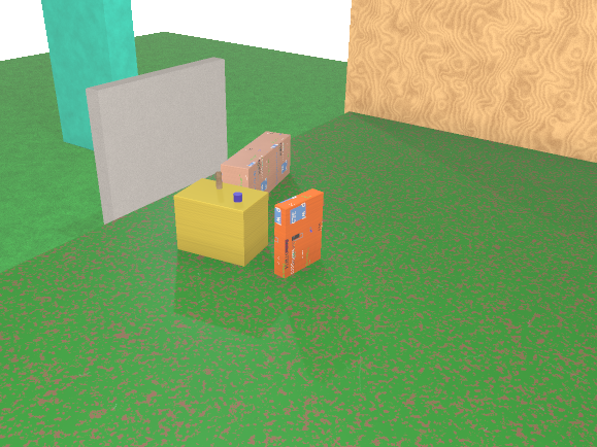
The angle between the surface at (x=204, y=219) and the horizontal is 90°.
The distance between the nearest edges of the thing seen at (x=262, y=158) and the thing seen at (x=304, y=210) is 14.1 cm.
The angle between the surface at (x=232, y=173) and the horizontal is 90°.
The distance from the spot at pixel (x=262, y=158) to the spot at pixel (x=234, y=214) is 18.8 cm.
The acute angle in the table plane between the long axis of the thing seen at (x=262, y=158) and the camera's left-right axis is 70°.
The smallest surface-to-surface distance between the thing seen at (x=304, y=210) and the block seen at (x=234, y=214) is 3.8 cm.
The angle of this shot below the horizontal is 26°.
